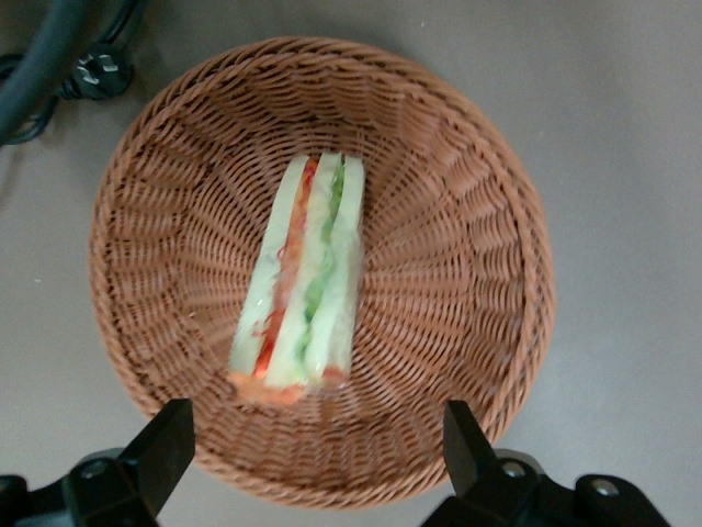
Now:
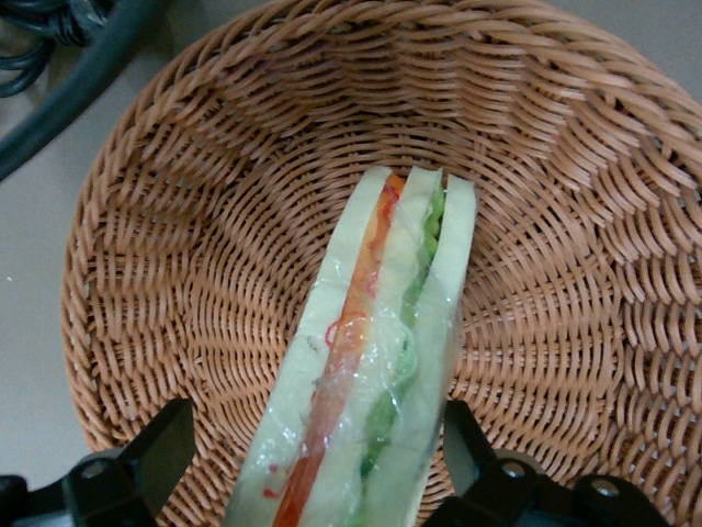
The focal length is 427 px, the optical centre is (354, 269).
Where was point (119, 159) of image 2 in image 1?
[120, 172]
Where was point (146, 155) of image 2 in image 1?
[138, 167]
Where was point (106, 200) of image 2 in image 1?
[114, 201]
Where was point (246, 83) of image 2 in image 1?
[199, 112]
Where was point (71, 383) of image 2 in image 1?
[102, 337]
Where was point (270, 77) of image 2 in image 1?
[214, 106]
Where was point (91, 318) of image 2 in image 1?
[111, 287]
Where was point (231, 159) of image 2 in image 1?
[197, 165]
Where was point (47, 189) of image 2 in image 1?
[61, 207]
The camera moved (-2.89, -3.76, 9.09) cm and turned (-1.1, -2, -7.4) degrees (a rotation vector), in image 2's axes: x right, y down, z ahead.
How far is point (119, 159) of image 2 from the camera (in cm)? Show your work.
Match in image 1: (120, 172)
Lens distortion: small
With the camera's turn undone = (120, 172) rotated by (1.1, 2, 7.4) degrees = (153, 137)
Shift in x = 153 - 119 = 34 px
Pixels from centre = 153 - 354 = -201 px
Depth = (focal length · move right - pixels from centre · move ahead) / shift = (427 · (-2.89) - (-201) · 9.09) / 34 = (-1234.03 - (-1827.09)) / 34 = 593.06 / 34 = 17.4 cm
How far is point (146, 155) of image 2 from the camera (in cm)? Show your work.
Match in image 1: (138, 167)
Lens distortion: small
With the camera's turn undone = (138, 167) rotated by (1.1, 2, 7.4) degrees = (170, 134)
Shift in x = 170 - 146 = 24 px
Pixels from centre = 170 - 354 = -184 px
Depth = (focal length · move right - pixels from centre · move ahead) / shift = (427 · (-2.89) - (-184) · 9.09) / 24 = (-1234.03 - (-1672.56)) / 24 = 438.53 / 24 = 18.3 cm
